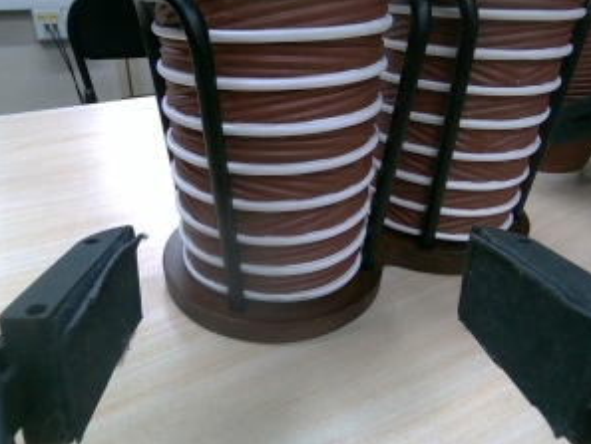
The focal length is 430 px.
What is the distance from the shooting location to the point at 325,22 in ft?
0.43

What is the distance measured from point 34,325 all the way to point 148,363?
0.368 feet

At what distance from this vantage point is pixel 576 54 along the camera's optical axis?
21.0cm

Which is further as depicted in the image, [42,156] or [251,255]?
[42,156]

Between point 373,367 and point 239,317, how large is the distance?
0.06 m

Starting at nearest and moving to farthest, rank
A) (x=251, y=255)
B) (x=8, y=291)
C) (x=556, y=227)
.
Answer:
1. (x=251, y=255)
2. (x=8, y=291)
3. (x=556, y=227)

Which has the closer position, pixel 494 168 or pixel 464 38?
pixel 464 38

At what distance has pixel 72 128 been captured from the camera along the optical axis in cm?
39.0

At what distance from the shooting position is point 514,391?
0.17 meters

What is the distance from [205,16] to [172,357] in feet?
0.41

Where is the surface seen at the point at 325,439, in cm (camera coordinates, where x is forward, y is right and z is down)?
(14.3, 0.9, 7.1)

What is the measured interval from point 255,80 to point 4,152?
30.7cm

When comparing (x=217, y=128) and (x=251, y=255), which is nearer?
(x=217, y=128)

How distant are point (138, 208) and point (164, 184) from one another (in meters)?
0.04

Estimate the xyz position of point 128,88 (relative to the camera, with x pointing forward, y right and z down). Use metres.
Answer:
(1.428, -0.573, -0.456)

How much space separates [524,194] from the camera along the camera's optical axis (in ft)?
0.78

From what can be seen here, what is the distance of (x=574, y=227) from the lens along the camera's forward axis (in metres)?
0.27

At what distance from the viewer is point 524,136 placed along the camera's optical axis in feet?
0.67

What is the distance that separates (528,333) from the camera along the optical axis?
0.261ft

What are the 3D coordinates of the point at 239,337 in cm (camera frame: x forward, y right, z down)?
(17.7, -2.3, 4.8)

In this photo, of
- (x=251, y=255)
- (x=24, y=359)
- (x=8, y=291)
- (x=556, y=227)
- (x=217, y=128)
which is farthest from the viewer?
(x=556, y=227)

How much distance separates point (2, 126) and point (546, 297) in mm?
465

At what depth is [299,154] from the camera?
0.15 meters
